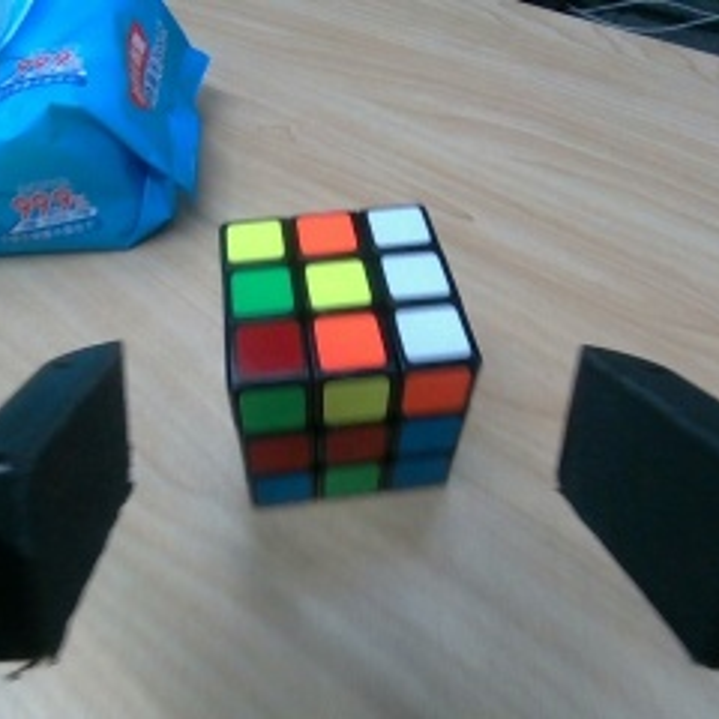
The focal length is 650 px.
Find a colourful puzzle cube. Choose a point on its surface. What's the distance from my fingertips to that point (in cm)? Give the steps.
Where the fingertips would meet: pixel (331, 409), depth ≈ 11.2 cm
Colourful puzzle cube: pixel (349, 343), depth ≈ 14.2 cm
Ahead = object depth − fingertip depth = 14.2 − 11.2 = 3.0 cm
Right of the fingertips ≈ 0.6 cm
Down from the fingertips ≈ -1.2 cm
Straight-line distance = √(ahead² + right² + down²) = √(3.0² + 0.6² + (-1.2)²) = 3.3 cm
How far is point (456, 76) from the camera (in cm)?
32.5
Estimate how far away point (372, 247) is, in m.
0.161
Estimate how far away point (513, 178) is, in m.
0.270
